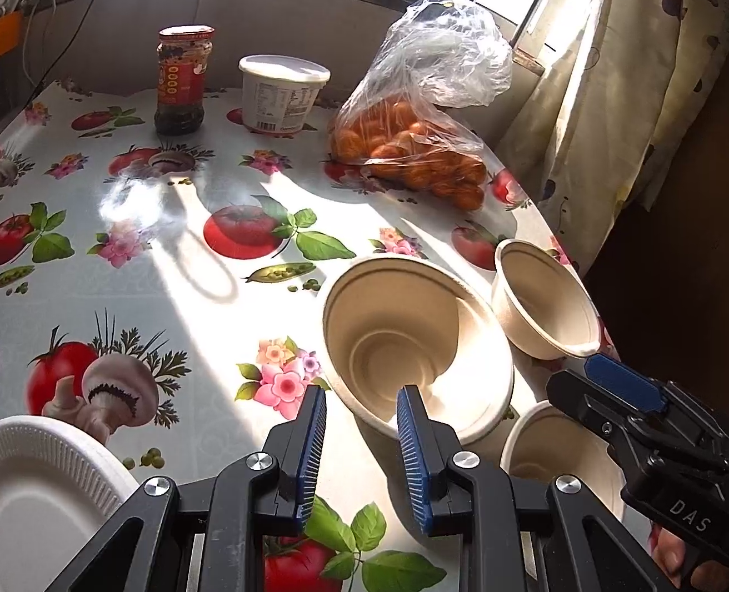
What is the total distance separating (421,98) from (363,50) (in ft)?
0.85

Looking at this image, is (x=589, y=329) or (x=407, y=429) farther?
(x=589, y=329)

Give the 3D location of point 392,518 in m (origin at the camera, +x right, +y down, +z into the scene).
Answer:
(0.017, 0.130, 0.169)

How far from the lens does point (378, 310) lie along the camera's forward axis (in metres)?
0.24

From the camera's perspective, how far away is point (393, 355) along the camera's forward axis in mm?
235

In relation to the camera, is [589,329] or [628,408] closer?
[628,408]

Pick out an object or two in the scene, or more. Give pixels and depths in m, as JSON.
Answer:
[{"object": "flowered table", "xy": [150, 281], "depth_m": 0.214}]

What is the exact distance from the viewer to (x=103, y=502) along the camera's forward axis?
0.10 meters

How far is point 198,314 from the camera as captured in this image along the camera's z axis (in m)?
0.21

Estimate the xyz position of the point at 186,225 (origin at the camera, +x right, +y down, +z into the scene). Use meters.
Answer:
(-0.150, -0.061, 0.257)

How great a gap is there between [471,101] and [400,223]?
152 mm

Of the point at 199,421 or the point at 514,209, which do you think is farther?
the point at 514,209

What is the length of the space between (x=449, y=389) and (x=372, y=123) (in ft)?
0.99

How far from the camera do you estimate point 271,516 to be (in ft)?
0.20

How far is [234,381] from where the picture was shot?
7.61 inches

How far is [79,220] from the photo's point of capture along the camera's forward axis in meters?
0.22

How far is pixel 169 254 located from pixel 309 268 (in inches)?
4.51

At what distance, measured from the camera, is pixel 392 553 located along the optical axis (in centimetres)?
15.5
